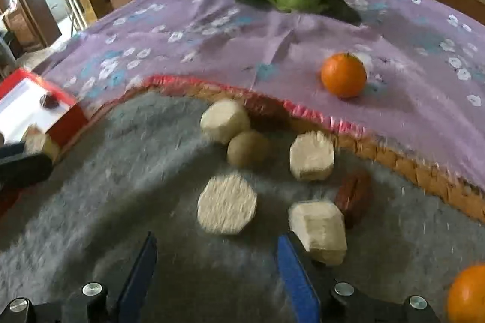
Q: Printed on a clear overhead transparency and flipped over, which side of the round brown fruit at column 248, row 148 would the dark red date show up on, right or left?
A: left
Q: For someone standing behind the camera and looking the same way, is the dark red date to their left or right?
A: right
